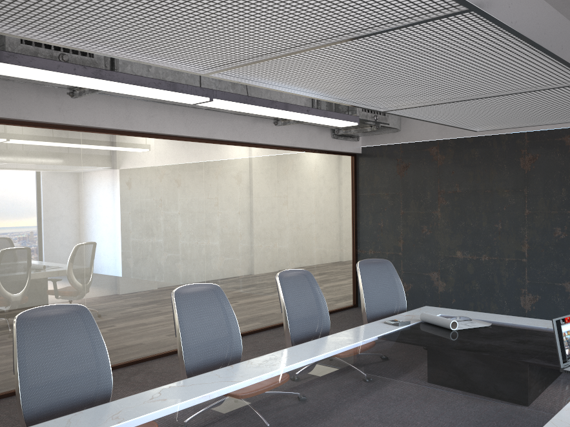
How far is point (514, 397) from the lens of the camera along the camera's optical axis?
2676mm

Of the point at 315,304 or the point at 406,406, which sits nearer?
the point at 406,406

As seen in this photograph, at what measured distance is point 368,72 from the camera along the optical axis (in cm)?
287

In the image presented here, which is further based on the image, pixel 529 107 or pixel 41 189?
pixel 41 189

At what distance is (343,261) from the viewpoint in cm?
886

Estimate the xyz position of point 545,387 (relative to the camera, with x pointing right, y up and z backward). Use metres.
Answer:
(1.27, -0.85, -2.81)

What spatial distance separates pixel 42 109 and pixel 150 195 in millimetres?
1463

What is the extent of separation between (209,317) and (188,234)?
310 cm

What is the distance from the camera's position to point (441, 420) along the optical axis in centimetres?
239

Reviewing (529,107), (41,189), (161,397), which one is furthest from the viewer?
(41,189)

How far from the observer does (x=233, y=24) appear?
2072mm

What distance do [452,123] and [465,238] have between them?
350 cm

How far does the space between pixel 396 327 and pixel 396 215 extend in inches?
182

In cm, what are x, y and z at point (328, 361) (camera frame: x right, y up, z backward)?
(25, -86, -331)

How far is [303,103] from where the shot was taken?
21.1ft

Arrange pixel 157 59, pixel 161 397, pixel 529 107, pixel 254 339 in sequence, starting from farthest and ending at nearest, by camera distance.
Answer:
pixel 254 339 > pixel 529 107 > pixel 161 397 > pixel 157 59

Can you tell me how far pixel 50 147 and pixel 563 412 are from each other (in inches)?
183

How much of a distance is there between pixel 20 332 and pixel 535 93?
3.18 metres

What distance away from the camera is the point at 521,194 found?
24.4 feet

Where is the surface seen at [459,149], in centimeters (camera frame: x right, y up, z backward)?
(242, 89, -797)

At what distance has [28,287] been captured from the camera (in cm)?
514

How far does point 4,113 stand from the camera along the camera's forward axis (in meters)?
4.86
